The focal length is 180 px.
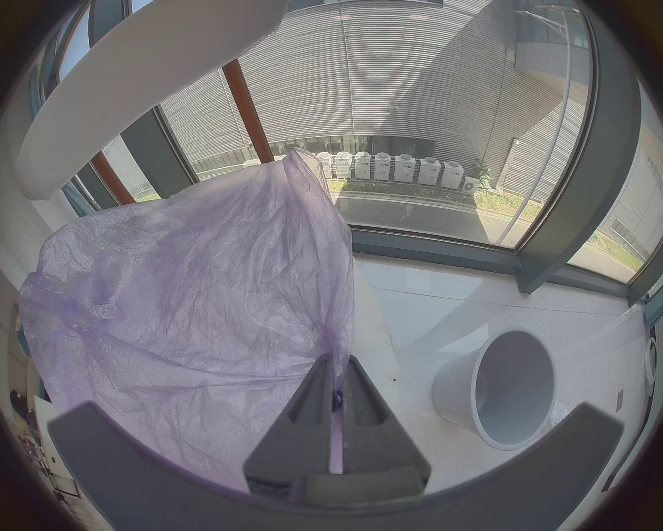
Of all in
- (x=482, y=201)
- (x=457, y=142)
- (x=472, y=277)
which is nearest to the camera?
(x=457, y=142)

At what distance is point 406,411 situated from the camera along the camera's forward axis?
37.1 centimetres

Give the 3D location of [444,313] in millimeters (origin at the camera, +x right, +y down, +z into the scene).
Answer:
(356, 150, 498)

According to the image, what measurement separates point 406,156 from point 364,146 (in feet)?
0.398

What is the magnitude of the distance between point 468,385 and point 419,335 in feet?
0.829

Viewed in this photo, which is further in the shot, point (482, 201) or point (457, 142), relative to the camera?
point (482, 201)

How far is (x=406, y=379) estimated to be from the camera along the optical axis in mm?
413

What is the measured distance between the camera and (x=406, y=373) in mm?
421

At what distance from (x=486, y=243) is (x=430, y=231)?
0.232 m

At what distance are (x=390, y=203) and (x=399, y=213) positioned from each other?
0.050 m

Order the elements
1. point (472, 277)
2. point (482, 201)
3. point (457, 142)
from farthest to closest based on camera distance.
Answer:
point (472, 277)
point (482, 201)
point (457, 142)

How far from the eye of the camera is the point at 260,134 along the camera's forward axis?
0.243 m

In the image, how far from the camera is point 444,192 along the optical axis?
0.467 meters

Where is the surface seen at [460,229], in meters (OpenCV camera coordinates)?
(0.452, -0.128, 0.541)

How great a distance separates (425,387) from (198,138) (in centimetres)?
109.6

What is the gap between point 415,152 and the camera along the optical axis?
1.331 ft

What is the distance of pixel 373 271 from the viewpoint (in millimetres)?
618

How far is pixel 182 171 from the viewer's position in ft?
1.790

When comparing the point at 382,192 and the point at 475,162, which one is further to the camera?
the point at 382,192

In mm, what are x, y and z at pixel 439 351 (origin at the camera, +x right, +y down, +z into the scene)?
(309, 246, 439)

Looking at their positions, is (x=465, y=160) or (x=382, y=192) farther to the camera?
(x=382, y=192)

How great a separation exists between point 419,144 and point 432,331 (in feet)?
1.722

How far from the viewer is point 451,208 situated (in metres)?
0.497
